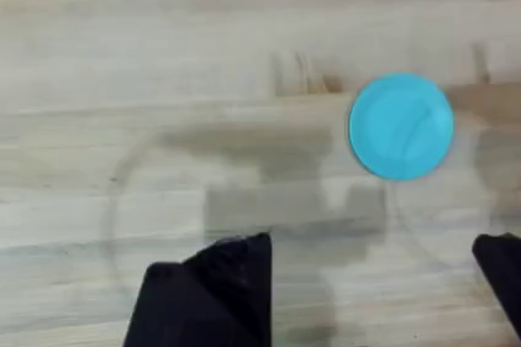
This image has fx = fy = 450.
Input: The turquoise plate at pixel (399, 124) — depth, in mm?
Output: Along the camera's viewing axis, the turquoise plate at pixel (399, 124) is 488mm out.
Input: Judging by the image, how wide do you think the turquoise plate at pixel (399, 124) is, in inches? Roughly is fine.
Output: Measured across, the turquoise plate at pixel (399, 124) comes to 5in.
